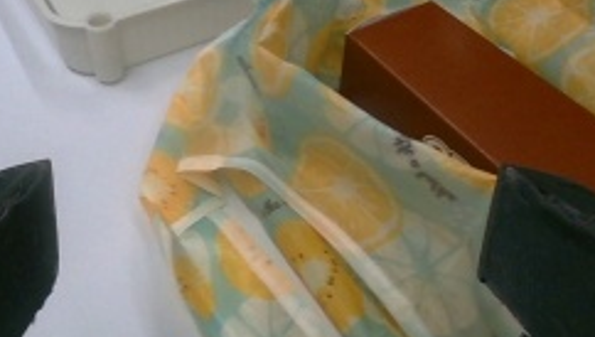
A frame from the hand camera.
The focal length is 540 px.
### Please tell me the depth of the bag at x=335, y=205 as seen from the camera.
21.2 cm

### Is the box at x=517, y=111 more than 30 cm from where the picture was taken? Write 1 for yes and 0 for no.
0

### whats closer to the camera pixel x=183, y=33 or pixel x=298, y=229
Pixel x=298, y=229

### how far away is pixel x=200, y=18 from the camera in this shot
30.1 cm

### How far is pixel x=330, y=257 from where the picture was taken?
20.3 cm

